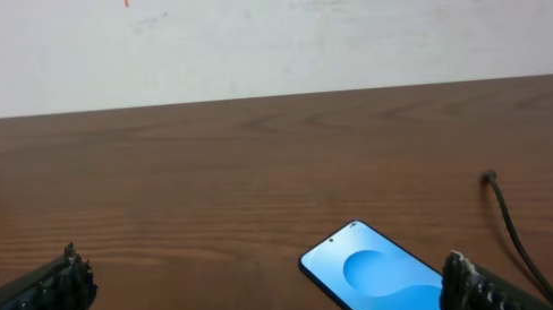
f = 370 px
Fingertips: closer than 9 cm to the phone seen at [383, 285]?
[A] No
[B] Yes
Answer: A
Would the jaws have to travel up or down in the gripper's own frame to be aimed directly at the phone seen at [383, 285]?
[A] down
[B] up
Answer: A
